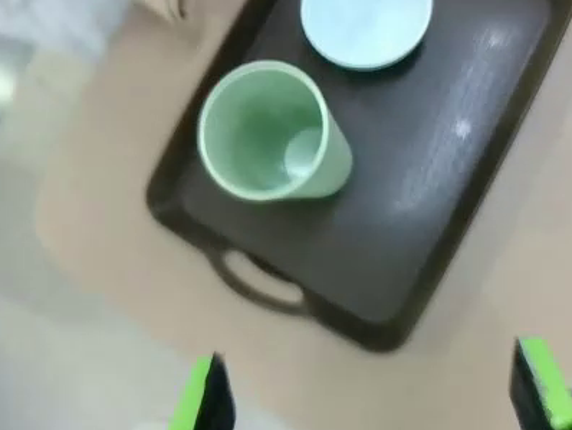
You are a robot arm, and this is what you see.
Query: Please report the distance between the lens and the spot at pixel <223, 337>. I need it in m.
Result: 0.514 m
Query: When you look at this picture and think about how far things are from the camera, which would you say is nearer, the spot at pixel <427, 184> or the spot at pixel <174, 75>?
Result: The spot at pixel <427, 184>
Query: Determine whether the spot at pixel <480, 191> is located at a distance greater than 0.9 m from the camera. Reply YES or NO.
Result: NO
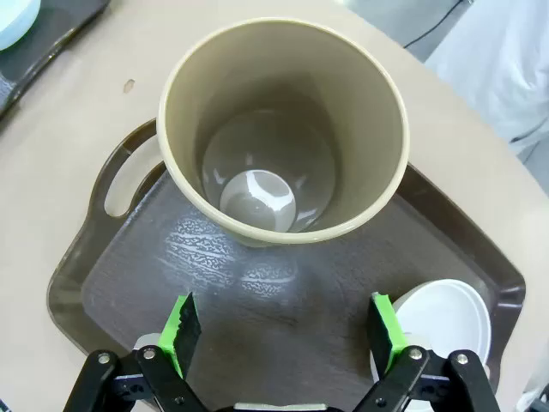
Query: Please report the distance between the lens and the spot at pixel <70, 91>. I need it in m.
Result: 0.256 m
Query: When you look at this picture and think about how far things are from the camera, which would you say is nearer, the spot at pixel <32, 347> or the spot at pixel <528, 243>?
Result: The spot at pixel <32, 347>
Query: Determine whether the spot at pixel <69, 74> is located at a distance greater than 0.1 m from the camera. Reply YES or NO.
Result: YES
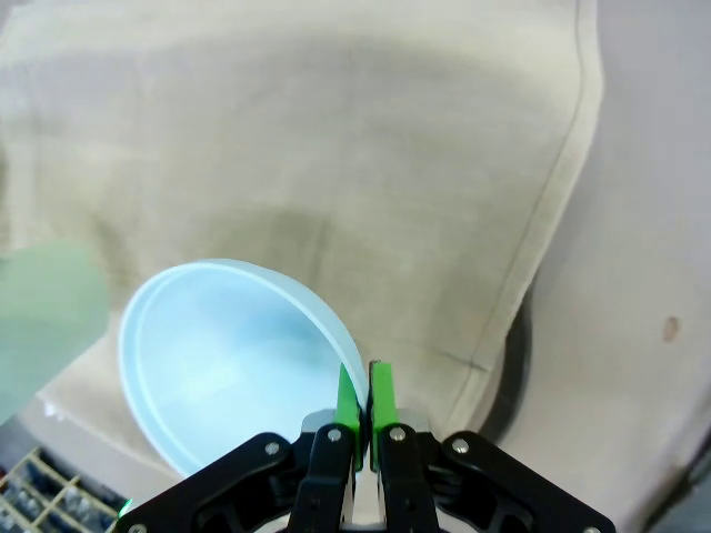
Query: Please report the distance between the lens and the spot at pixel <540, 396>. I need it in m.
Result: 0.205 m
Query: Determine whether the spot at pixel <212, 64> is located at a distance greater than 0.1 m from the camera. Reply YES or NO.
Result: YES
